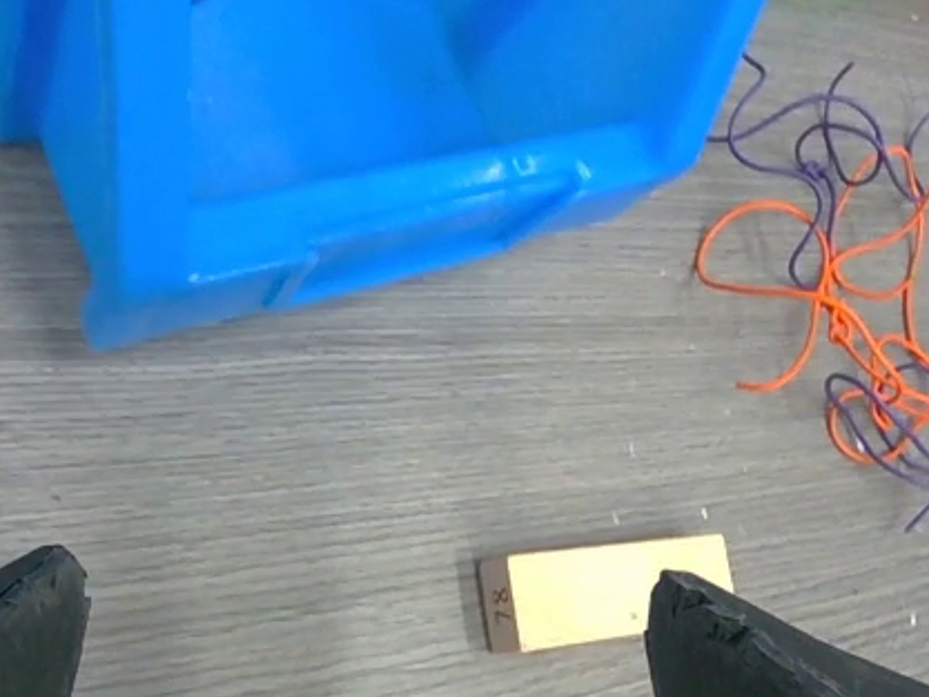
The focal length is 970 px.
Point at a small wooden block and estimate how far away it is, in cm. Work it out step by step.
Location: (569, 595)
Edges: (600, 547), (613, 637)
Size in pixels = √((613 − 600)² + (637 − 547)²) = 91 px
Actual size ≈ 2.4 cm
Distance from the camera = focal length × actual size / size in pixels = 970 × 2.4 / 91 = 25.6 cm
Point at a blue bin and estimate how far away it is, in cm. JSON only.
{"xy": [433, 90], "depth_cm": 27.9}
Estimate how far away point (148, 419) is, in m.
0.225
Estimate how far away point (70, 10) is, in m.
0.170
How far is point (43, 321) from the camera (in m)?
0.219
